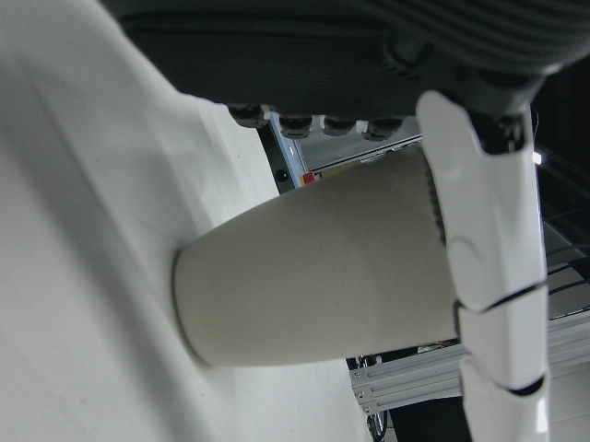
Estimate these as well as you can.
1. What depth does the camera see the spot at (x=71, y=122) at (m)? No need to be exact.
Depth: 0.13 metres.
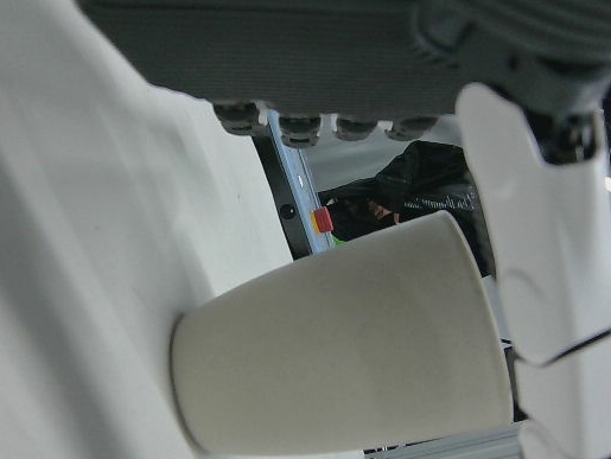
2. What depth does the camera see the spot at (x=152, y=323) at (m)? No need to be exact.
Depth: 0.19 metres.
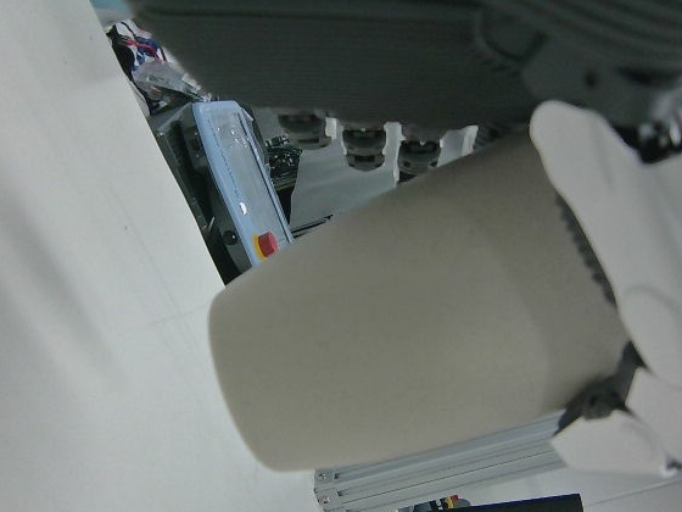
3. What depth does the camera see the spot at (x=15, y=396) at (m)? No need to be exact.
Depth: 0.27 metres.
